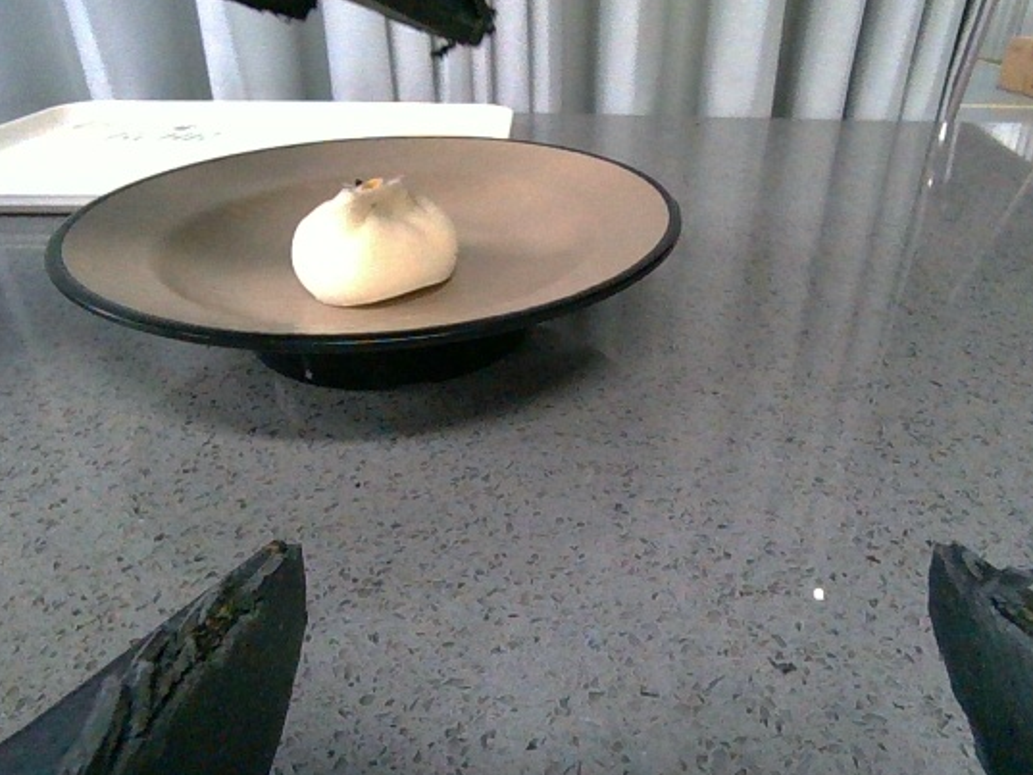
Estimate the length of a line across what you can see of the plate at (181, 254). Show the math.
Actual size: about 20.9 cm
Edges: (49, 268), (678, 223)
Size in the image = sqrt((678 - 49)^2 + (268 - 223)^2) = 631 px
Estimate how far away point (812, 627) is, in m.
0.173
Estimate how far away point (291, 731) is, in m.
0.148
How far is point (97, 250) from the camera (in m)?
0.265
